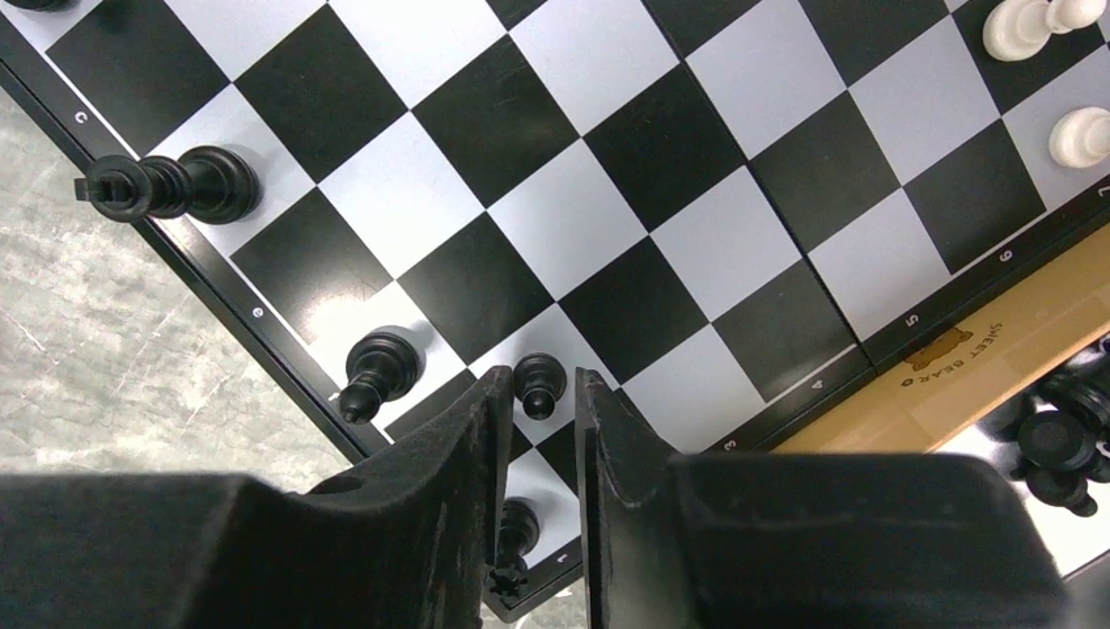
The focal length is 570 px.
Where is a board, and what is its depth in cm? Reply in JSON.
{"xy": [699, 195], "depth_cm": 15.4}
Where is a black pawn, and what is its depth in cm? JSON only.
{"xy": [537, 374], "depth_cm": 15.8}
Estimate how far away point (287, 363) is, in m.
0.16
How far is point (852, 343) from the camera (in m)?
0.17
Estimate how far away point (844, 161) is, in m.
0.15
